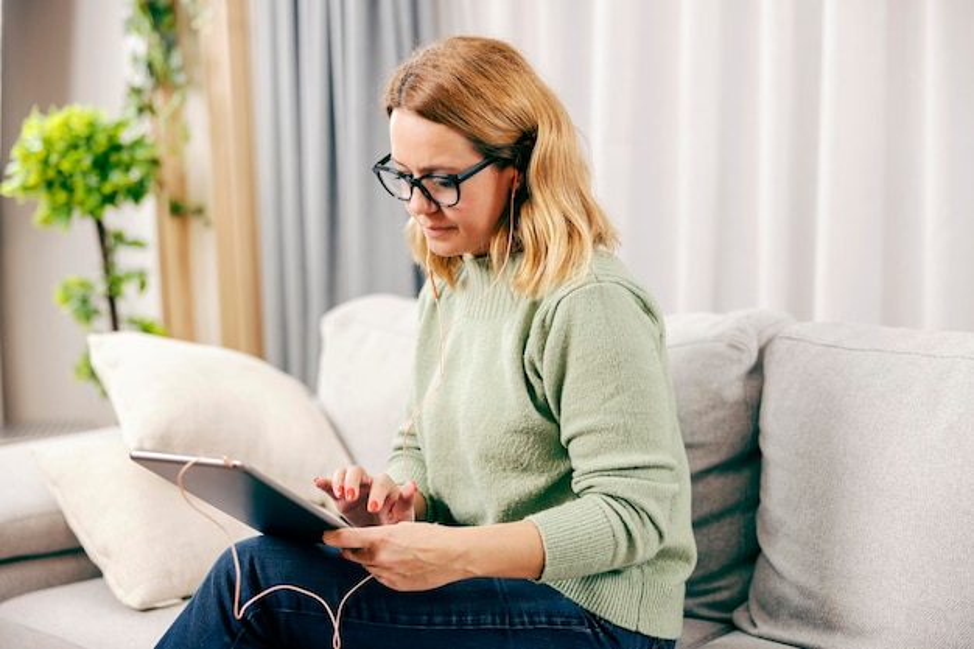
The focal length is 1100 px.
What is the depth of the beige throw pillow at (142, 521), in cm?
169.0
